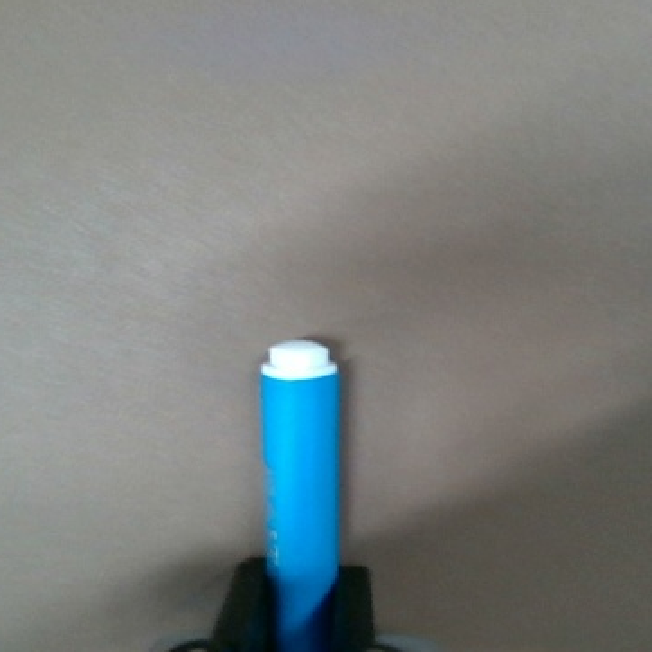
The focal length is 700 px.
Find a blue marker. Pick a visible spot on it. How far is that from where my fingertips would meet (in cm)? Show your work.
Where the fingertips would meet: at (308, 609), depth ≈ 16.4 cm
Blue marker: at (299, 375), depth ≈ 14.0 cm
Forward = object depth - fingertip depth = 14.0 - 16.4 = -2.4 cm
Right of the fingertips ≈ 0.0 cm
Down from the fingertips ≈ -5.6 cm
Total distance = sqrt(forward^2 + right^2 + down^2) = sqrt((-2.4)^2 + 0.0^2 + (-5.6)^2) = 6.1 cm
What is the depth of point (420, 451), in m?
0.153
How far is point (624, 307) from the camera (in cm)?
14.6
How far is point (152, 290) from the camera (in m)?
0.152
